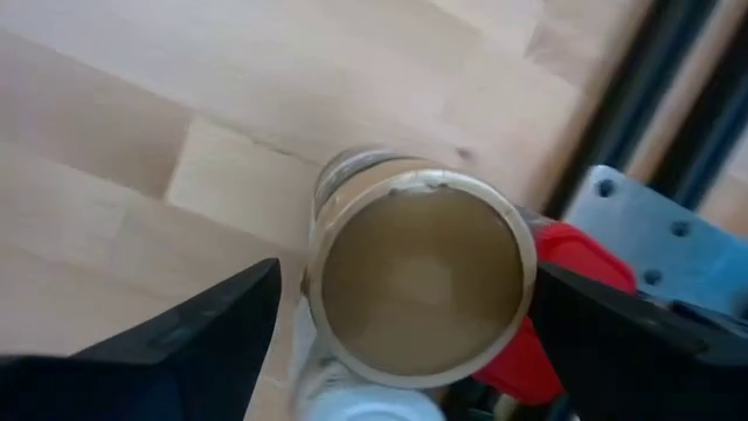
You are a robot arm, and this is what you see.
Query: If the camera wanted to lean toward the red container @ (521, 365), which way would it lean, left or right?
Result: Right
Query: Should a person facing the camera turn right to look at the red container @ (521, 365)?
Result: No
